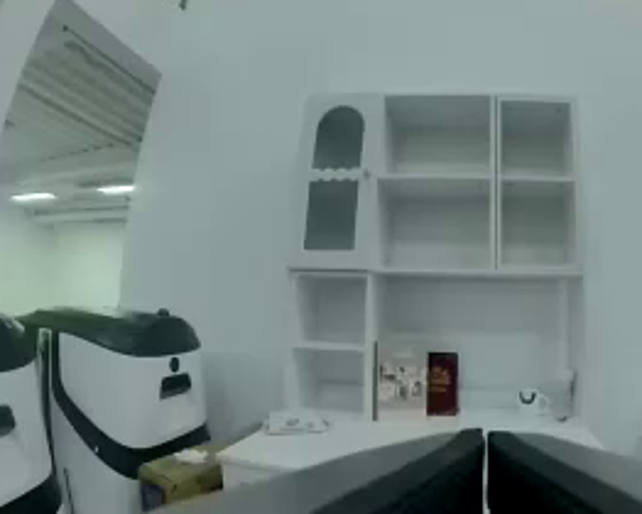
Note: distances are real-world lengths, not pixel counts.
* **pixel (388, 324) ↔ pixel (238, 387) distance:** 0.7 m.
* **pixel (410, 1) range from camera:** 1.5 m.
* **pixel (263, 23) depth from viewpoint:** 1.8 m.
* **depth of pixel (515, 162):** 1.2 m.
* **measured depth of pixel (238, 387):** 1.6 m.
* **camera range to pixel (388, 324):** 1.3 m.
